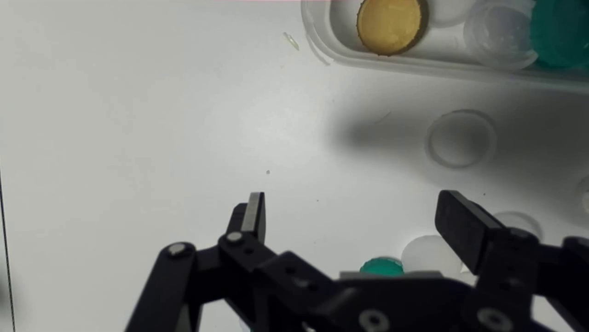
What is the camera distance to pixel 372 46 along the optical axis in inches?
7.41

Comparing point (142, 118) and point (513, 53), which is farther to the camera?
point (142, 118)

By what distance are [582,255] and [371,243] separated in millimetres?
151

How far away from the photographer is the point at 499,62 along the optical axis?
17.7 centimetres

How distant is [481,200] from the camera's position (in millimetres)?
211

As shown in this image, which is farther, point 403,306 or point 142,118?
point 142,118

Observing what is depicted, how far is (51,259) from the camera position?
36.7cm

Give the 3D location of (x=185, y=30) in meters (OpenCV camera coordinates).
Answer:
(-0.077, -0.100, 0.233)

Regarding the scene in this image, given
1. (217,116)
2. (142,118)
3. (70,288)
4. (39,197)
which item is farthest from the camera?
(70,288)

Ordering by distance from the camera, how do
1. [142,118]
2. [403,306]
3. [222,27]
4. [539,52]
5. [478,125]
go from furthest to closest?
1. [142,118]
2. [222,27]
3. [478,125]
4. [539,52]
5. [403,306]

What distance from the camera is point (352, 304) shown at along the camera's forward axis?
7.5cm

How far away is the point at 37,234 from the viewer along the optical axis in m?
0.36

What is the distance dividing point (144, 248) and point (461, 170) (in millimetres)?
293

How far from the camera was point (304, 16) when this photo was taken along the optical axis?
0.543ft

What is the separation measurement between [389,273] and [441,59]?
0.16 meters

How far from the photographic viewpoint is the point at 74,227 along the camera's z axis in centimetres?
33.8

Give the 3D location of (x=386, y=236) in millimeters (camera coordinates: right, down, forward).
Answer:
(73, 54, 238)

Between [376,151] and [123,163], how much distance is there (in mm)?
225

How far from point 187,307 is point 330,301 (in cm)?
4.1

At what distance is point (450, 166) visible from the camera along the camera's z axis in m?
0.21

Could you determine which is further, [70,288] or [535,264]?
[70,288]

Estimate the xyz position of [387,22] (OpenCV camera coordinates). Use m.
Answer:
(0.055, -0.081, 0.178)

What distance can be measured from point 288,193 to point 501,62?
16.2cm
